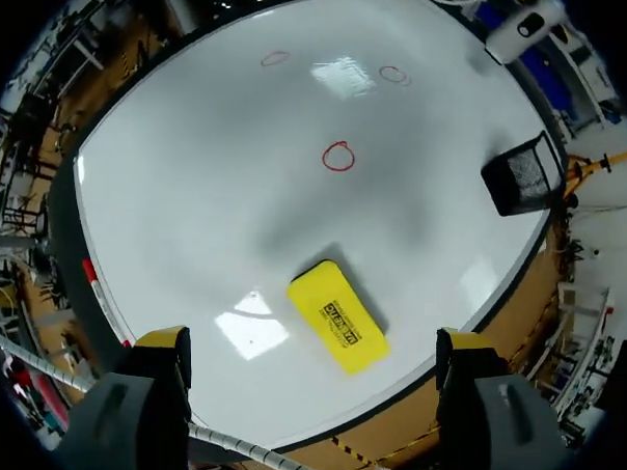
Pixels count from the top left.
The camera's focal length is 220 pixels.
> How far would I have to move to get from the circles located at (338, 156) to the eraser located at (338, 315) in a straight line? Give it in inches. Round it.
Roughly 6 inches.
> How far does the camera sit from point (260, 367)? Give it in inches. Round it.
Looks like 8 inches.
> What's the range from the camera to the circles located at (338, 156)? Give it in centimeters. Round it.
21 centimeters from the camera.
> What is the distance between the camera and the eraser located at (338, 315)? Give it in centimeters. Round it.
18 centimeters, roughly.
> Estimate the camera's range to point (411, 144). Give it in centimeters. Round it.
Somewhere near 22 centimeters.
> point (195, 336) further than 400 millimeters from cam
no
